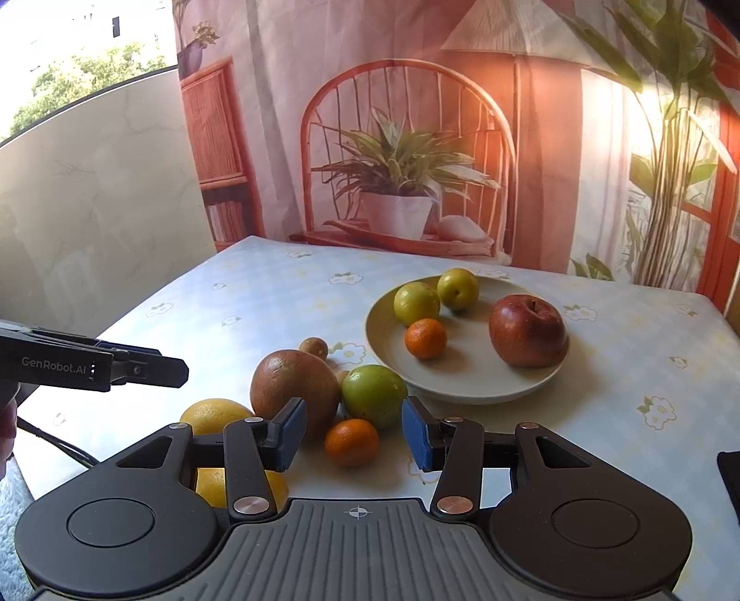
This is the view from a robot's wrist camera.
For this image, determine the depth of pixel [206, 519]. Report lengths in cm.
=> 5.1 centimeters
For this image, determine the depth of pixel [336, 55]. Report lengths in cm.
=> 47.3 centimeters
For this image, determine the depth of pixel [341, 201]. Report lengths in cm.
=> 65.3 centimeters
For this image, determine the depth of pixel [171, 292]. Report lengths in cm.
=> 50.4 centimeters
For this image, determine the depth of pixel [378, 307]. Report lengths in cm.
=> 35.1 centimeters
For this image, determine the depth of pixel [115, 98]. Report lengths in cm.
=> 66.3 centimeters
